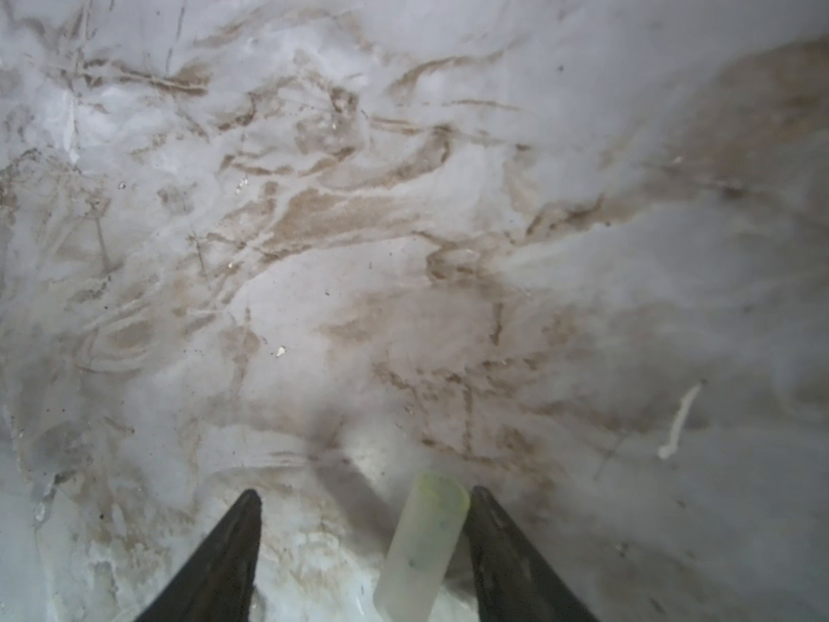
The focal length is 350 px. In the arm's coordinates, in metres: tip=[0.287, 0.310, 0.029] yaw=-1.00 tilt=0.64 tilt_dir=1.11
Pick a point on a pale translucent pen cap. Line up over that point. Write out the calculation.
Pale translucent pen cap: at (423, 545)
Going straight down, the gripper lands at: (381, 490)
Error right in the image: about 0.013 m
Error up in the image: about -0.012 m
Image right, in the arm's axes = (cos(yaw), sin(yaw)) = (cos(-1.00), sin(-1.00)) = (0.540, -0.841)
Image up, in the arm's axes = (-sin(yaw), cos(yaw)) = (0.841, 0.540)
Move = error right * image right + error up * image up = 0.013 * (0.540, -0.841) + (-0.012) * (0.841, 0.540) = (-0.003, -0.017) m
New position = tip + move = (0.287, 0.310) + (-0.003, -0.017) = (0.284, 0.293) m
Length of the move = sqrt((-0.003)^2 + (-0.017)^2) = 0.017 m
Lined up before moving (within 0.02 m)? 0.017 < 0.02, so yes
